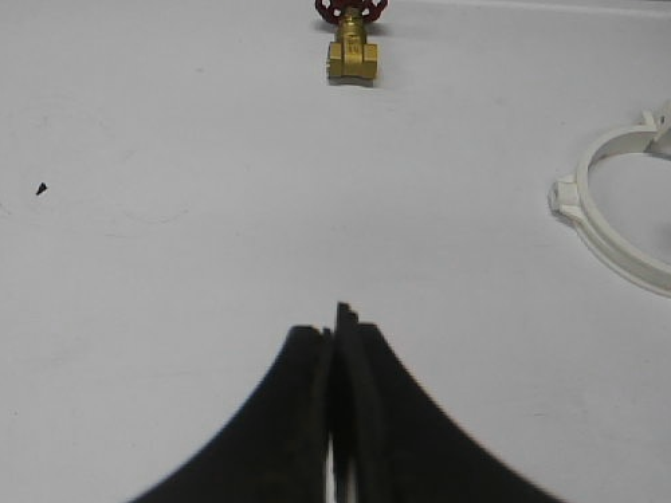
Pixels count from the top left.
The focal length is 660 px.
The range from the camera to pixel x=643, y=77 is 0.487 meters.
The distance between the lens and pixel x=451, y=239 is 0.391 meters.
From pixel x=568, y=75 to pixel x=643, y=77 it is 0.057 meters.
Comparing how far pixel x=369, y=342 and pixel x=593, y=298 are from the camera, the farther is pixel x=593, y=298.
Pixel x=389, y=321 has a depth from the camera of 0.357 meters.
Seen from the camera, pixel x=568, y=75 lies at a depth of 0.482 meters.
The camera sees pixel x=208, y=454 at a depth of 0.078 meters.
